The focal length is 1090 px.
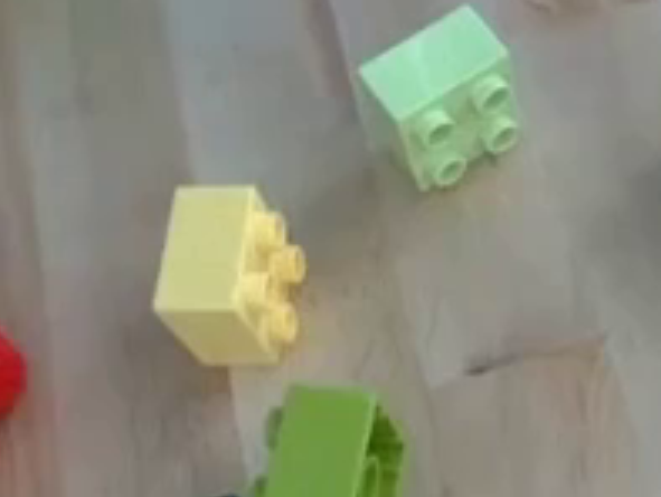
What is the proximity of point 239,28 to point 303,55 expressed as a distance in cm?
2.2

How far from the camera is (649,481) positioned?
0.234 meters

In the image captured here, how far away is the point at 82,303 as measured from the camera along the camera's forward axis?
29.7 centimetres

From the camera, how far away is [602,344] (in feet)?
0.830

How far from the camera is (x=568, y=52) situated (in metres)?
0.297

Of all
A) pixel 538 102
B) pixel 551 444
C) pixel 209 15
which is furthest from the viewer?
pixel 209 15

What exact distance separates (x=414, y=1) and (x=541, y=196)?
0.246ft

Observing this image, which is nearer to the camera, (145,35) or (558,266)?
(558,266)

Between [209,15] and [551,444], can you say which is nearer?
[551,444]

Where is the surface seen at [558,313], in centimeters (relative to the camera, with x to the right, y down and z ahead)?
(5.5, 1.6, 26.0)

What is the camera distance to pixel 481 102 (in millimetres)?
265

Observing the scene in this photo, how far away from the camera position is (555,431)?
24.6cm

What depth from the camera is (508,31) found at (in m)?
0.305

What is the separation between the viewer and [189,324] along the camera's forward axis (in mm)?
257

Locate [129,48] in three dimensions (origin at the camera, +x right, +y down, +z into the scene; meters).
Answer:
(-0.055, -0.056, 0.336)

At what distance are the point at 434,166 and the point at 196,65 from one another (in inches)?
3.36

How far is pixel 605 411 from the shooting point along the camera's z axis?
0.245 metres

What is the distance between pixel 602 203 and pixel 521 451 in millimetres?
68

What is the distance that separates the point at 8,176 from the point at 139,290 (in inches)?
2.22

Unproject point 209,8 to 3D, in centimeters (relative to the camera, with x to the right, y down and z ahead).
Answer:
(-3.2, -6.8, 33.6)

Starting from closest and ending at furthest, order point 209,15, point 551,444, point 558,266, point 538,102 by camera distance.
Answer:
point 551,444 → point 558,266 → point 538,102 → point 209,15

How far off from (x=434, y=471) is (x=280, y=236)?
67 millimetres
